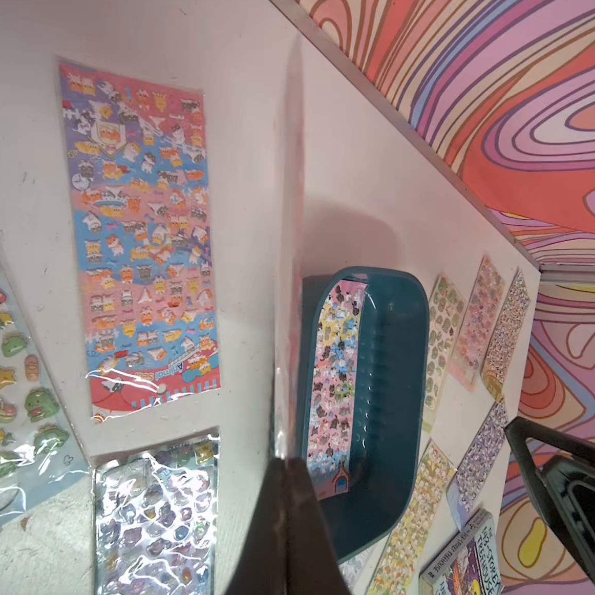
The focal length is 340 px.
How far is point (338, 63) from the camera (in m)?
0.36
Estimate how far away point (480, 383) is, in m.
0.59
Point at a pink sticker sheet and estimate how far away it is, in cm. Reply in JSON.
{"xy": [134, 124], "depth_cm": 24.0}
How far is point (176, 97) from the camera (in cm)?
25.6
